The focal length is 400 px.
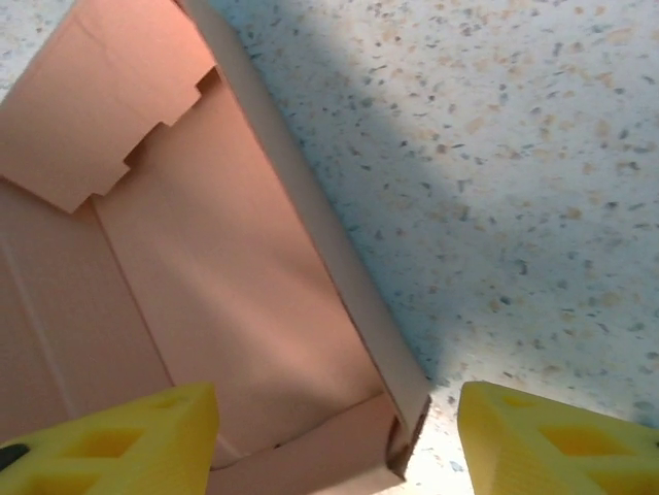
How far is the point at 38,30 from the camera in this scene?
0.644 ft

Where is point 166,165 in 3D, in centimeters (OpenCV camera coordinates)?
(-6.8, -3.6, 16.6)

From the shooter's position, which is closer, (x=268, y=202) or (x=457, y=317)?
(x=457, y=317)

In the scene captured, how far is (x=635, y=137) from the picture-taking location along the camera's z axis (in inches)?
4.03

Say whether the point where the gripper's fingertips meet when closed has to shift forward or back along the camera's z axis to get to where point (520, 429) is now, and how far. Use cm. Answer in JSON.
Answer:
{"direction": "back", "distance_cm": 2.5}

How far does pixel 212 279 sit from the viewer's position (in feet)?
0.52

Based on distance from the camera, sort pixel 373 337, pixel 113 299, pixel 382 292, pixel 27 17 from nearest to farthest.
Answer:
pixel 373 337 → pixel 382 292 → pixel 113 299 → pixel 27 17

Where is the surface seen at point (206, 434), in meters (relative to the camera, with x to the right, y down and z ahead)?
(-0.027, 0.040, 0.088)

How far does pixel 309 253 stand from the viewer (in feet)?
0.46

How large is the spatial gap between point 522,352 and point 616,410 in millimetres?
27

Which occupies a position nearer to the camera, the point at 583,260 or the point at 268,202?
the point at 583,260

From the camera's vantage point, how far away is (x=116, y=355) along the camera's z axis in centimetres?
16.0

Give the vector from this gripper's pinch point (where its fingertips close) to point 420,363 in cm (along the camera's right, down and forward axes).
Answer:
(2.7, 0.1, 3.4)

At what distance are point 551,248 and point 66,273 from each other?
6.89 inches

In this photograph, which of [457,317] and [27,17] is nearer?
[457,317]

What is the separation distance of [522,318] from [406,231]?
4.2 centimetres

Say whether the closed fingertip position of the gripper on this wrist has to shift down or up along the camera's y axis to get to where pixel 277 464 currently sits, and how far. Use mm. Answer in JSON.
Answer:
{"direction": "down", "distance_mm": 35}

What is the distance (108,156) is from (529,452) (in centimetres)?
16.5

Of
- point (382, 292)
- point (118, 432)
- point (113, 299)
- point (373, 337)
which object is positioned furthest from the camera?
point (113, 299)

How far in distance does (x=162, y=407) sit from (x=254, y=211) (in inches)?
3.34

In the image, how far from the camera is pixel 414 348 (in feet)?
0.42

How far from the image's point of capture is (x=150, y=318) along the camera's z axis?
17.2 centimetres

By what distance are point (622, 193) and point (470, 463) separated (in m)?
0.08

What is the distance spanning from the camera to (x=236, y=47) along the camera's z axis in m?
0.14

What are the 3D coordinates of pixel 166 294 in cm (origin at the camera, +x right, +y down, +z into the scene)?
(-6.9, 1.8, 16.8)

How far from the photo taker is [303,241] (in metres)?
0.14

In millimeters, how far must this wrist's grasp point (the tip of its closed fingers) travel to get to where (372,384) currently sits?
43
